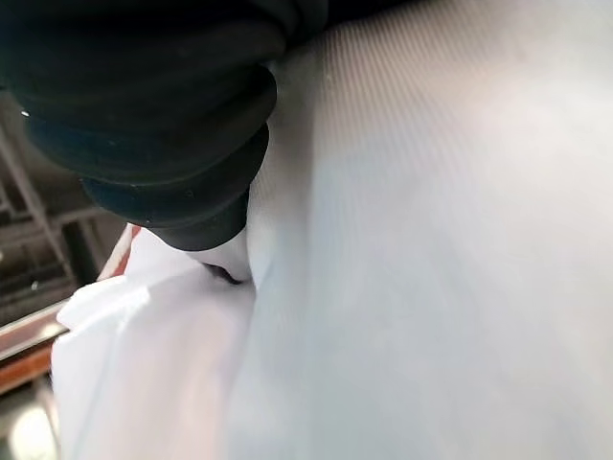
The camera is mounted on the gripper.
**Give the depth of point (583, 369) relative to the camera. Answer in m. Leave out the unit.**
0.057

**Estimate how far from the lens point (593, 280) is. Answer in m. Leave out the unit.**
0.061

**Please report the distance between the lens and point (321, 382). Answer in m. Leave out the unit.**
0.075

**need distance point (559, 325) to point (410, 379)
Answer in m. Leave out the unit.**
0.031

**If I'm looking through this camera, how far away is point (410, 379)? Answer in m. Leave out the unit.**
0.066

**Camera distance of point (559, 325)? Answer in m. Leave out the unit.**
0.060

